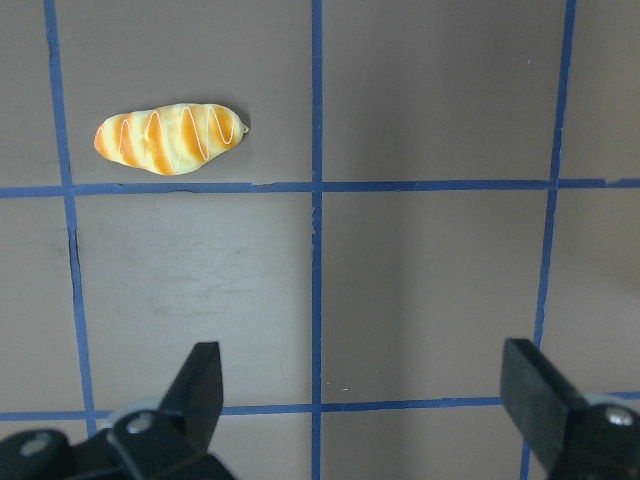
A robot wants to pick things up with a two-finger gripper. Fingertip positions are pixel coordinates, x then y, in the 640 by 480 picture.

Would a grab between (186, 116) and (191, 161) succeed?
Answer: No

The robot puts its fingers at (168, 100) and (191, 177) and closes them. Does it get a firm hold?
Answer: Yes

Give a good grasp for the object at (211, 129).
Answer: [[164, 95], [185, 184]]

